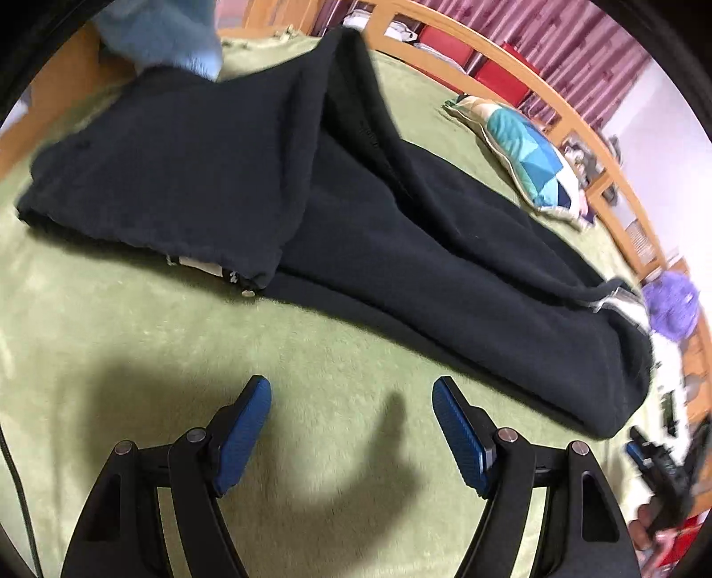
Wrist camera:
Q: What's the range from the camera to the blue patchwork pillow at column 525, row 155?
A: 342 mm.
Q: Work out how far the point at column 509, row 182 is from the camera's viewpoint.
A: 380 mm.
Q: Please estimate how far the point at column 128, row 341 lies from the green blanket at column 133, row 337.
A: 3 mm.
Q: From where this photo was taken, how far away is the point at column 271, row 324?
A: 133 mm.
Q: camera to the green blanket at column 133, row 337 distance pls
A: 102 mm.
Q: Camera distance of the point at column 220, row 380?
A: 112 mm.
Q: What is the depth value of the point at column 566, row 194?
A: 355 mm.
